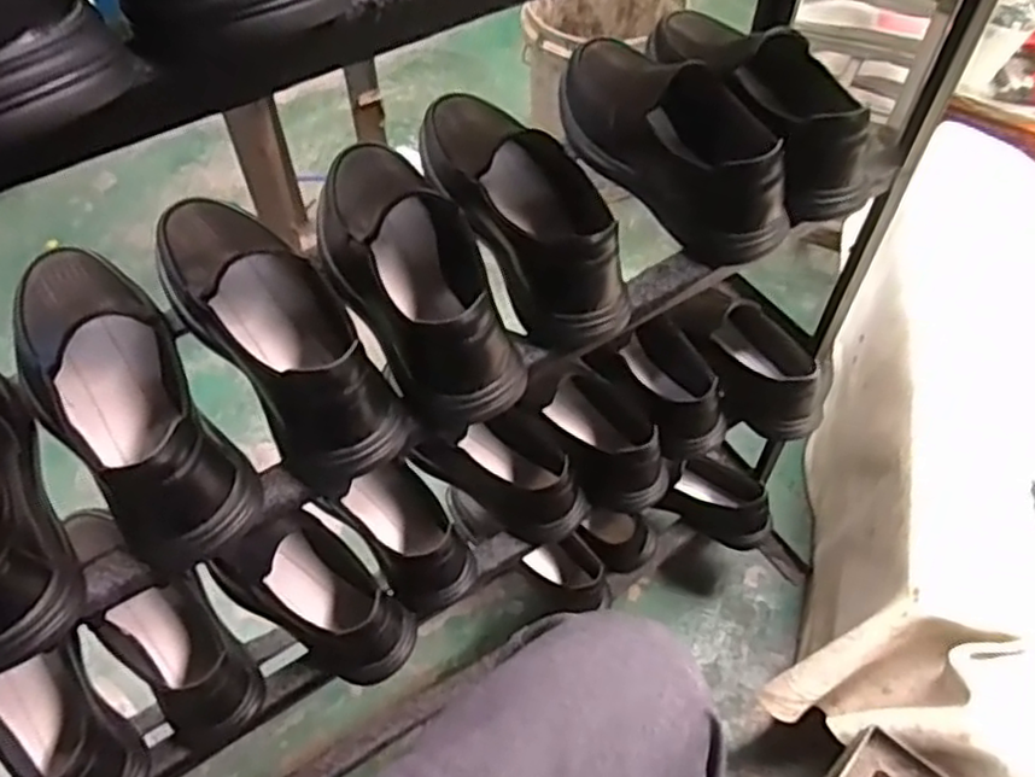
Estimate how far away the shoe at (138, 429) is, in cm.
54.3
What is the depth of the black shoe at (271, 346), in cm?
57.5
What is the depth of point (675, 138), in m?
0.634
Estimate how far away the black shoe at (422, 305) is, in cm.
60.4
